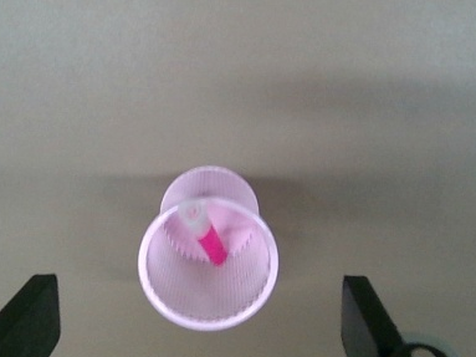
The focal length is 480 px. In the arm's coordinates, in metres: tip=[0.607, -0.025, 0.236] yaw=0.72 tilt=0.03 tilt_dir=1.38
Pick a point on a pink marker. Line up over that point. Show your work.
Pink marker: at (193, 210)
Going straight down, the gripper lands at: (211, 193)
Error right in the picture: about -0.011 m
Error up in the picture: about -0.001 m
Picture right, in the arm's axes = (cos(yaw), sin(yaw)) = (cos(0.72), sin(0.72)) = (0.752, 0.659)
Picture up, in the arm's axes = (-sin(yaw), cos(yaw)) = (-0.659, 0.752)
Move = error right * picture right + error up * picture up = -0.011 * (0.752, 0.659) + (-0.001) * (-0.659, 0.752) = (-0.008, -0.008) m
Goal = tip + move = (0.607, -0.025) + (-0.008, -0.008) = (0.599, -0.033) m
Distance to move = sqrt((-0.008)^2 + (-0.008)^2) = 0.011 m
Already lined up (within 0.02 m)? 0.011 < 0.02, so yes
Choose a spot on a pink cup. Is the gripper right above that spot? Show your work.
Pink cup: at (198, 294)
Going straight down, the gripper lands at: (211, 193)
Error right in the picture: about -0.013 m
Error up in the picture: about -0.077 m
Picture right, in the arm's axes = (cos(yaw), sin(yaw)) = (cos(0.72), sin(0.72)) = (0.752, 0.659)
Picture up, in the arm's axes = (-sin(yaw), cos(yaw)) = (-0.659, 0.752)
Move = error right * picture right + error up * picture up = -0.013 * (0.752, 0.659) + (-0.077) * (-0.659, 0.752) = (0.041, -0.066) m
Goal = tip + move = (0.607, -0.025) + (0.041, -0.066) = (0.648, -0.091) m
Distance to move = sqrt(0.041^2 + (-0.066)^2) = 0.078 m
Lined up (within 0.02 m)? 0.078 >= 0.02, so no
